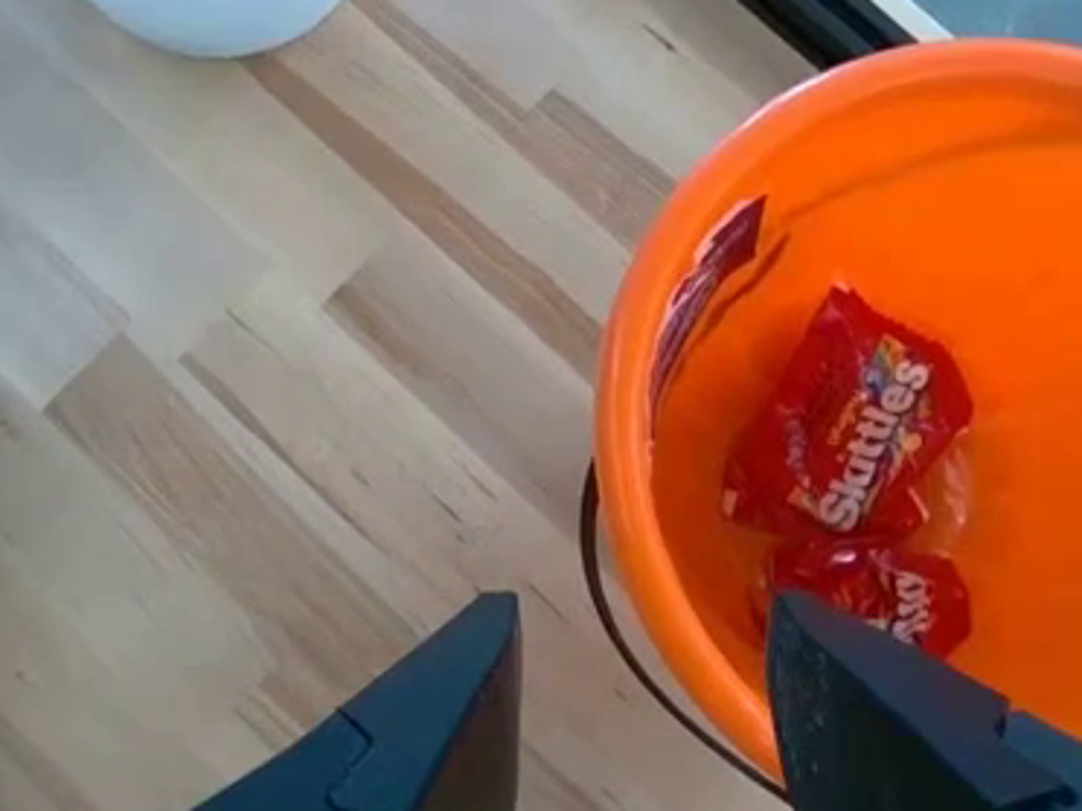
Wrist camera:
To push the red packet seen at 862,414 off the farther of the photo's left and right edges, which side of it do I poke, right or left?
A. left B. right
B

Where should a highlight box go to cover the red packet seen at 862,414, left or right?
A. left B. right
B

